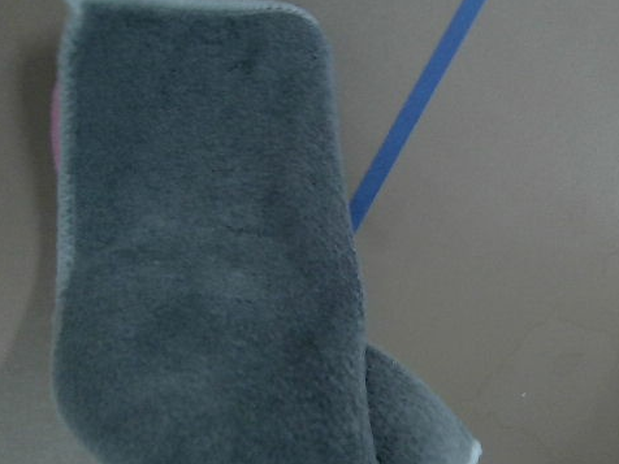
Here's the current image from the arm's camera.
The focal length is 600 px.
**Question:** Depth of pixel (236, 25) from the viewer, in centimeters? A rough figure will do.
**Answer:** 24 cm.

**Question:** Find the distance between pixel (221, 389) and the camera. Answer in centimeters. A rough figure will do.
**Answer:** 20 cm.

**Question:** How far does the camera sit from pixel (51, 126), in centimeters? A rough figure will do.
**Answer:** 23 cm.

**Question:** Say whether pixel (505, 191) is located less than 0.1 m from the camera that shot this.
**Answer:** No.

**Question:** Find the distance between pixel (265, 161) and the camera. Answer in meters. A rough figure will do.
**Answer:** 0.24 m.

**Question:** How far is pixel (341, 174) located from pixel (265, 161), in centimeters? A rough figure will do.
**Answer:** 4 cm.

